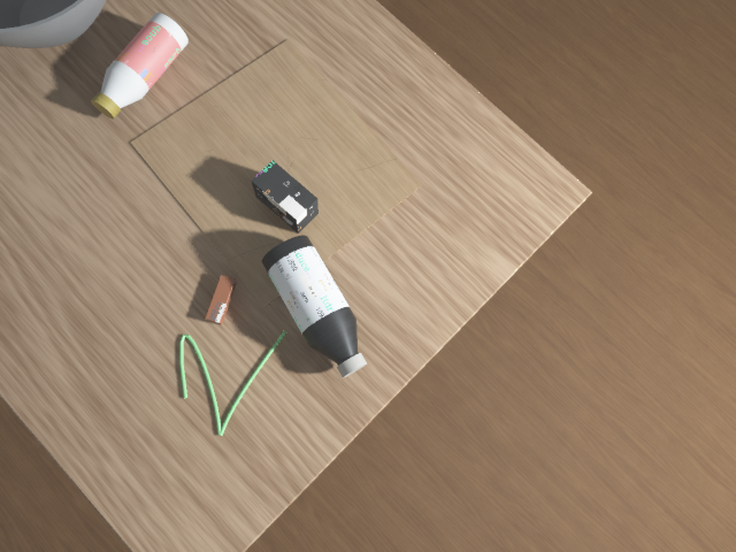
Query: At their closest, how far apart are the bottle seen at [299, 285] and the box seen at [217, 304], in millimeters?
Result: 36
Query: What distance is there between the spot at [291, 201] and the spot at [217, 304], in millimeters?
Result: 140
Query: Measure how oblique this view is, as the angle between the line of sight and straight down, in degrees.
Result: 16
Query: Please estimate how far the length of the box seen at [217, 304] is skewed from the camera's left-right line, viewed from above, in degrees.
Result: 75
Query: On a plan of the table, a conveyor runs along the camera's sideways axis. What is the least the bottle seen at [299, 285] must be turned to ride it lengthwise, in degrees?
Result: 59
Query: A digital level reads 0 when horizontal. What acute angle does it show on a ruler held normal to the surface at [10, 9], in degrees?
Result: 42
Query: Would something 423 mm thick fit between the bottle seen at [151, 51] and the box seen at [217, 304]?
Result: no
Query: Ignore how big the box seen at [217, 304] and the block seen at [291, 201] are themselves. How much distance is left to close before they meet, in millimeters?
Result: 89
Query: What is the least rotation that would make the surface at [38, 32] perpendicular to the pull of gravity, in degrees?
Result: 71
